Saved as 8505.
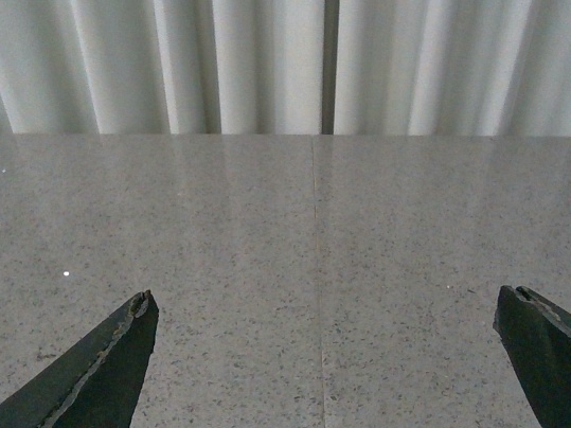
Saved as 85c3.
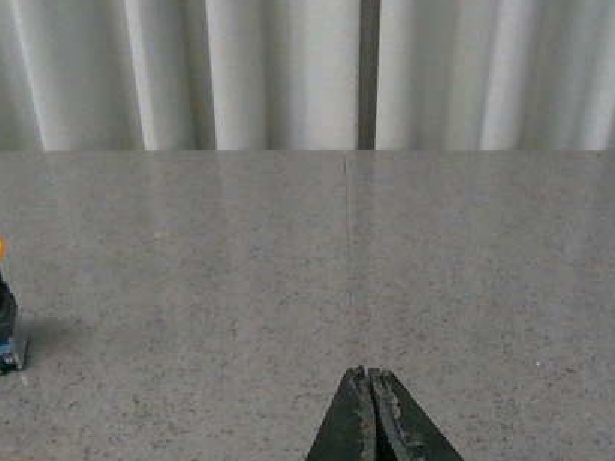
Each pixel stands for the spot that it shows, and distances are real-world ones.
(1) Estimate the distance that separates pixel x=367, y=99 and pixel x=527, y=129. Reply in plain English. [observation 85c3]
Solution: I'd say 18 centimeters.
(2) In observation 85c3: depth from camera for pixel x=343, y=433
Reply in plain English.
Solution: Pixel x=343, y=433 sits about 8 centimeters away.
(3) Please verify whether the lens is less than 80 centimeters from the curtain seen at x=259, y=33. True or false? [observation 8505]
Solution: True
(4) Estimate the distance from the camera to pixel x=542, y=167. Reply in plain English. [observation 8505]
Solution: Its depth is about 55 centimeters.
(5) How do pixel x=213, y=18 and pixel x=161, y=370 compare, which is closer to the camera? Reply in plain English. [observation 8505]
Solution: That's pixel x=161, y=370.
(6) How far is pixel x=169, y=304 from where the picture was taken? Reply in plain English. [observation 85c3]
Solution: It's roughly 40 centimeters from the lens.
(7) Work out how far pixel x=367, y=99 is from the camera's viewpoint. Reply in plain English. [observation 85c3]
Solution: I'd estimate 66 centimeters.
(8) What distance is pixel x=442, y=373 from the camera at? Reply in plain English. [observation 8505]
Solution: Maybe 28 centimeters.
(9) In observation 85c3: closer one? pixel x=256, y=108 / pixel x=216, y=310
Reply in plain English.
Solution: Pixel x=216, y=310 is closer.
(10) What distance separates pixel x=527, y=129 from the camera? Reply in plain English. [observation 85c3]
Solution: Close to 67 centimeters.
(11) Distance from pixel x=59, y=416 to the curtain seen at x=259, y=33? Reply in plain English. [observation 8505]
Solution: About 62 centimeters apart.
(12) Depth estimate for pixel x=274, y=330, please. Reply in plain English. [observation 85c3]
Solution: It's about 38 centimeters away.
